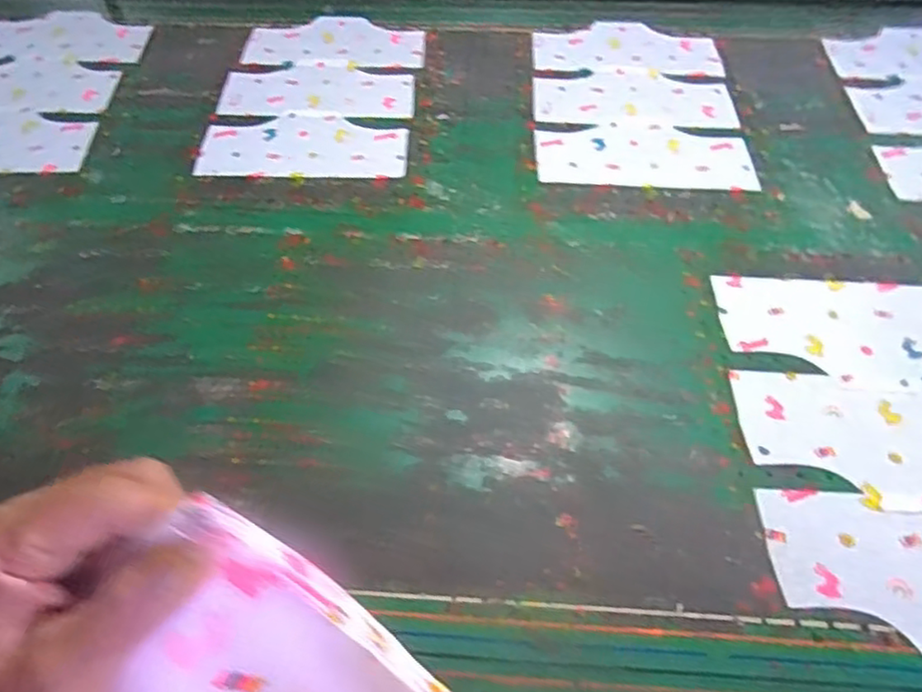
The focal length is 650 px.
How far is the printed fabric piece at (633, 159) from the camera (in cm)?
96.2
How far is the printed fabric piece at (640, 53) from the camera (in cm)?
112.5
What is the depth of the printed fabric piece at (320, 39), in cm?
117.3
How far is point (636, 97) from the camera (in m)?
1.04
